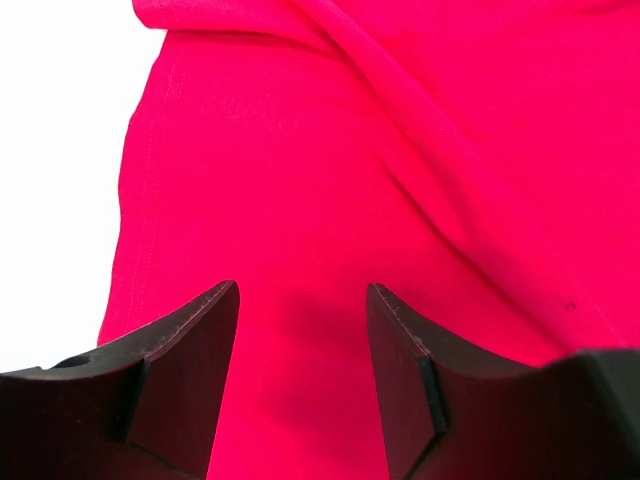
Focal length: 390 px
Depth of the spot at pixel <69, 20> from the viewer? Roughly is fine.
Roughly 0.22 m.
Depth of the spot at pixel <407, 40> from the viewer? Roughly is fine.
Roughly 0.20 m.
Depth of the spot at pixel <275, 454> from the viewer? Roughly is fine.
Roughly 0.20 m.
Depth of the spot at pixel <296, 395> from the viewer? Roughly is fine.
Roughly 0.20 m.
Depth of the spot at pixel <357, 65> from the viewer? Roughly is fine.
Roughly 0.19 m.
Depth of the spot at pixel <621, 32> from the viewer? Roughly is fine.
Roughly 0.20 m.
